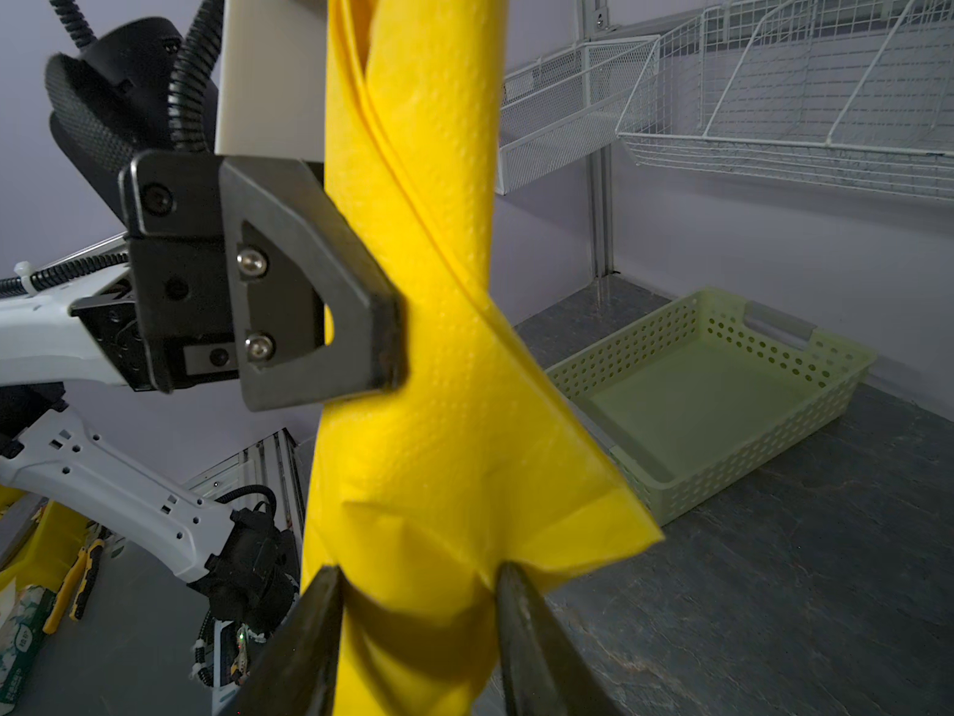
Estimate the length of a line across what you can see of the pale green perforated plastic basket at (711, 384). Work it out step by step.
Actual size: about 22.9 cm
Opposite edges: (672, 302), (770, 458)
Size in the image = sqrt((770 - 672)^2 + (458 - 302)^2) = 184 px
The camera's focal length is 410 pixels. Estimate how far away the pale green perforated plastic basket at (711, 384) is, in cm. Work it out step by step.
Depth = focal length * actual size / size in the image = 410 * 22.9 / 184 = 51.0 cm
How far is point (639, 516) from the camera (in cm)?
9.3
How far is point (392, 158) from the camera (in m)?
0.070
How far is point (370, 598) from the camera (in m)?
0.086
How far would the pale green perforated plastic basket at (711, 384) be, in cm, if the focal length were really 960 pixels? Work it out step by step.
Depth = focal length * actual size / size in the image = 960 * 22.9 / 184 = 119.5 cm
